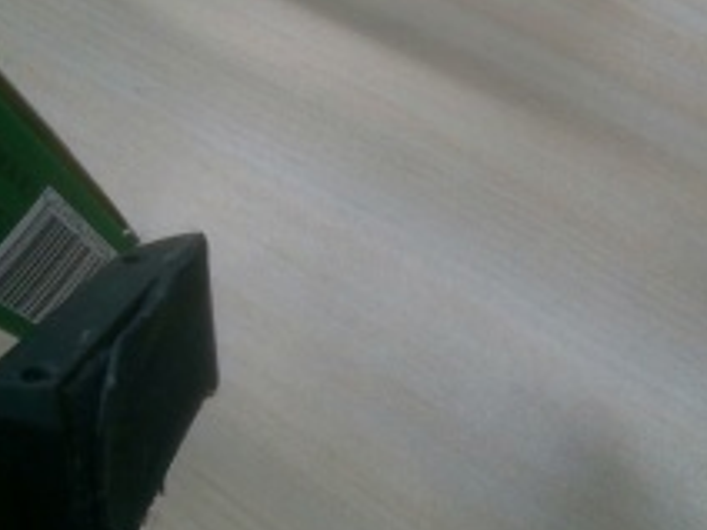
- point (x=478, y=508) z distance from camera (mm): 133
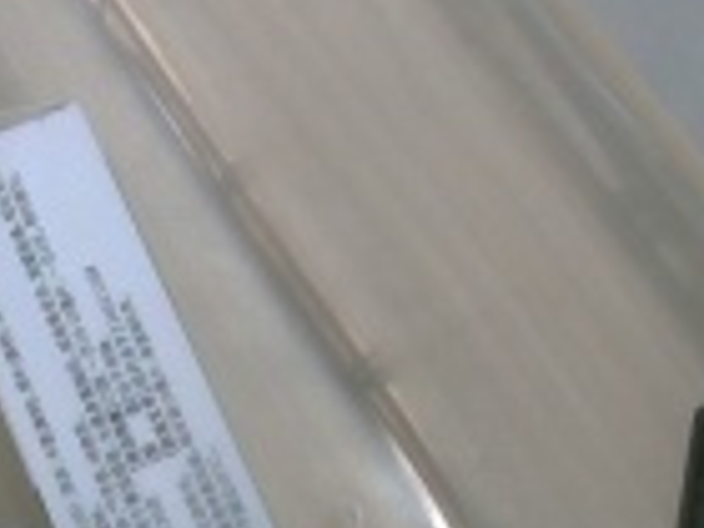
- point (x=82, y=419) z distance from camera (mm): 146
